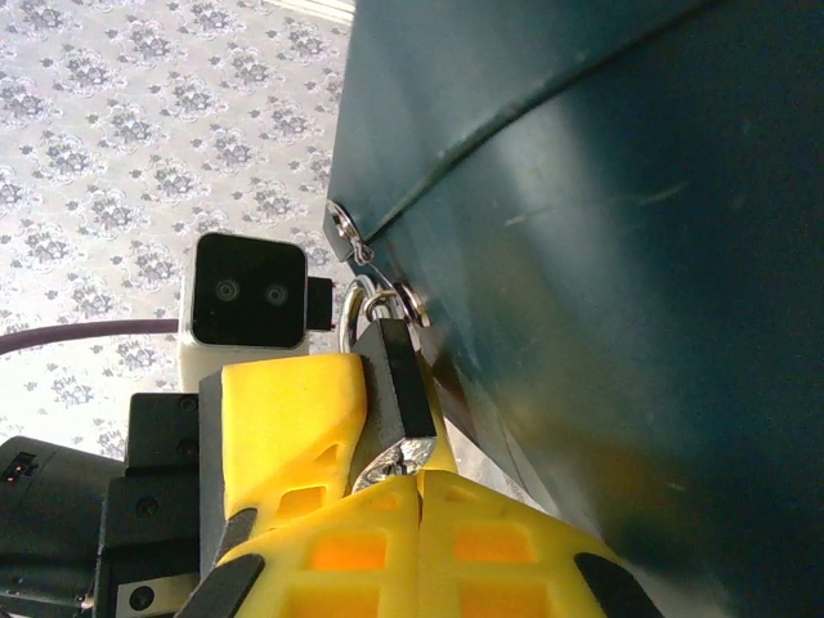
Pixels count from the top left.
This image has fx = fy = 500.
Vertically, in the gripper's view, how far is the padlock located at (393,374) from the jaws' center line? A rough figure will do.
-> 0.02 metres up
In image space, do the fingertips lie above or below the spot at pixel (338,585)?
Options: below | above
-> above
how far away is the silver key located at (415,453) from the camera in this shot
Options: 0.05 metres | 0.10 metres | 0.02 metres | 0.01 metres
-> 0.10 metres
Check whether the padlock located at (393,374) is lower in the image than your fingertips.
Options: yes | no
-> no
